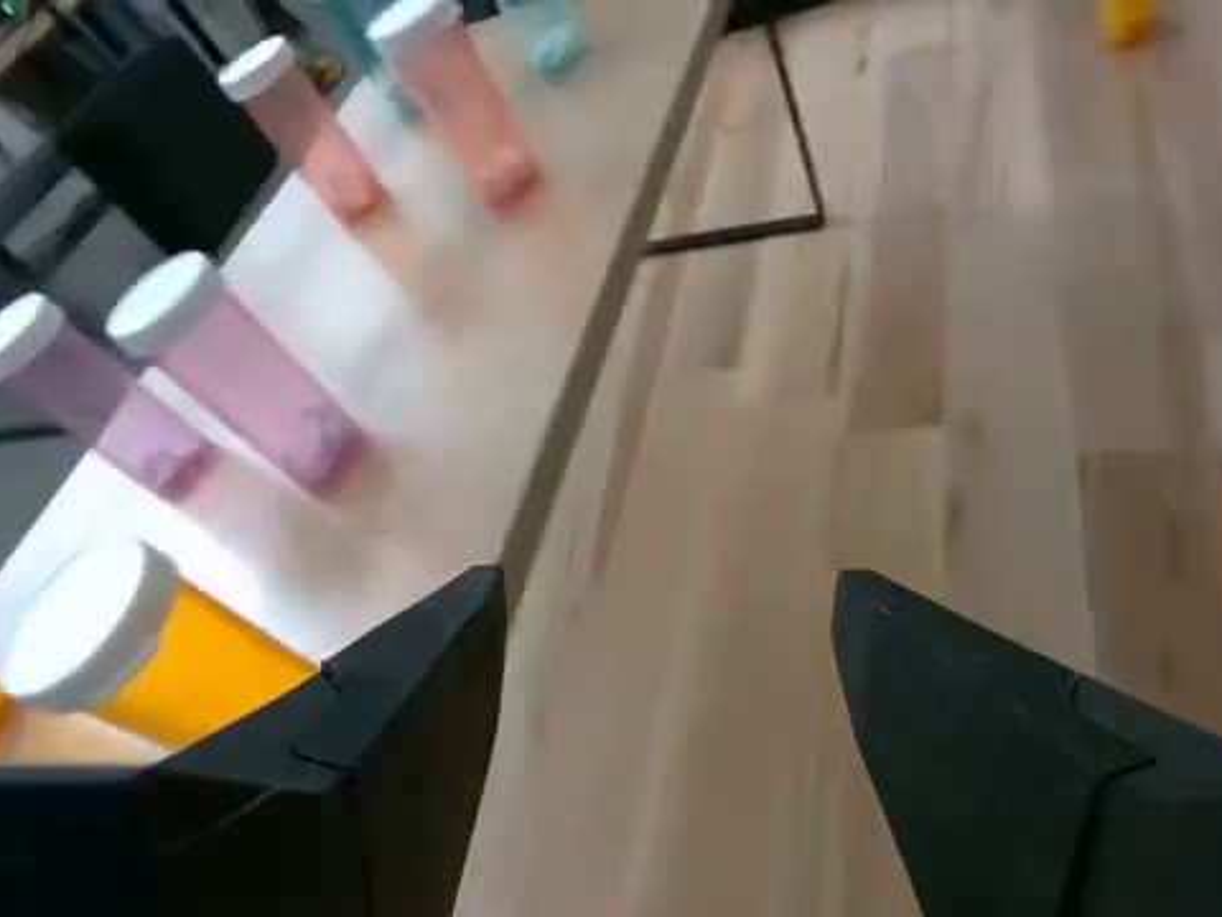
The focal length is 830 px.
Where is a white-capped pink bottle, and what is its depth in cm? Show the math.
Location: (263, 80)
Edge pixels: (280, 156), (332, 110)
Span in the image = √((332 − 280)² + (156 − 110)²) = 69 px
Real span ≈ 2.5 cm
Distance from the camera = focal length × real span ÷ span in the image = 830 × 2.5 ÷ 69 = 30.1 cm
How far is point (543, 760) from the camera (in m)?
0.310
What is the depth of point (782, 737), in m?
0.277
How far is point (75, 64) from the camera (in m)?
2.929
